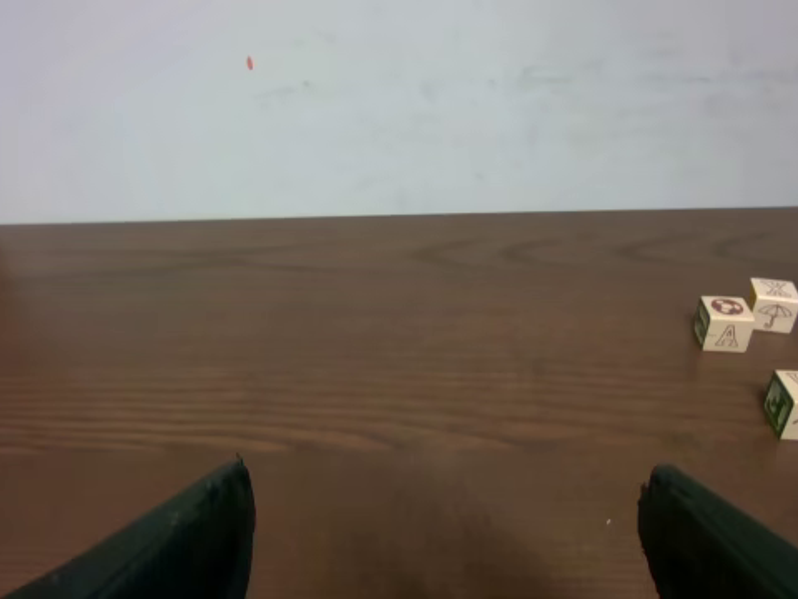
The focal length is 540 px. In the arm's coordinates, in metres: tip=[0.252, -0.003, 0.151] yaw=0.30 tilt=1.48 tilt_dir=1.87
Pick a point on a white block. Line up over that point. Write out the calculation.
White block: pixel (773, 293)
Where the gripper would land: below the image
Error right in the image ≈ 0.238 m
Error up in the image ≈ 0.276 m
Image right, in the arm's axes = (cos(yaw), sin(yaw)) = (cos(0.30), sin(0.30)) = (0.955, 0.296)
Image up, in the arm's axes = (-sin(yaw), cos(yaw)) = (-0.296, 0.955)
Move = error right * image right + error up * image up = 0.238 * (0.955, 0.296) + 0.276 * (-0.296, 0.955) = (0.146, 0.334) m
New position = tip + move = (0.252, -0.003) + (0.146, 0.334) = (0.398, 0.331) m
Distance to move = sqrt(0.146^2 + 0.334^2) = 0.365 m
Lined up before the move (within 0.02 m)? 0.365 >= 0.02, so no
